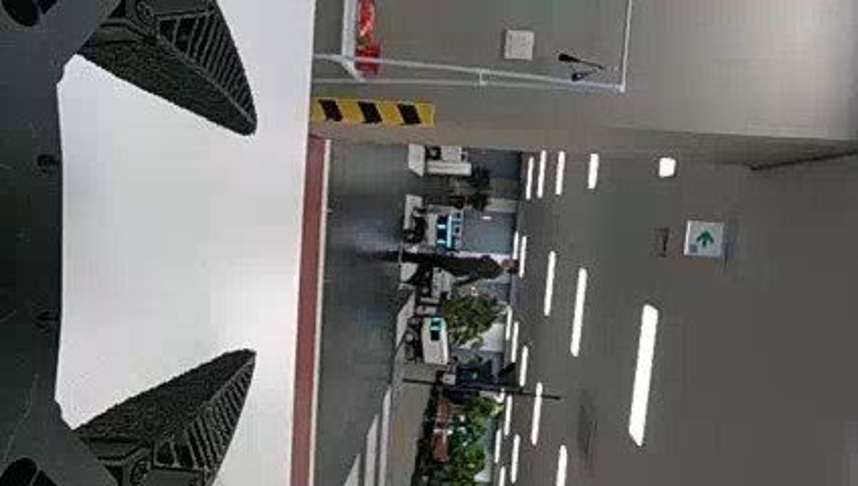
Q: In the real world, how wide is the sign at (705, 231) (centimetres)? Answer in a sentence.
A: My estimate is 22 cm.
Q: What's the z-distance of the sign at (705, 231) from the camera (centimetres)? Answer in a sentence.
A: The depth is 281 cm.
